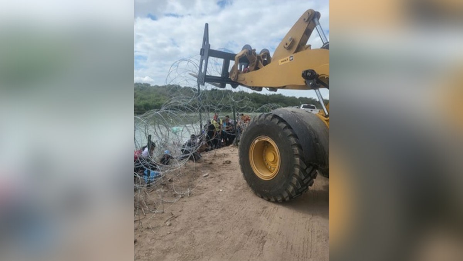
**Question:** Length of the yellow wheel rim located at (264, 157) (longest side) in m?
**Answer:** 0.76 meters

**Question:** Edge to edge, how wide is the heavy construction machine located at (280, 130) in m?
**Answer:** 2.90 meters

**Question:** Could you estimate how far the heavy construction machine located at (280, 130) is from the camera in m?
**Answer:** 4.48 meters

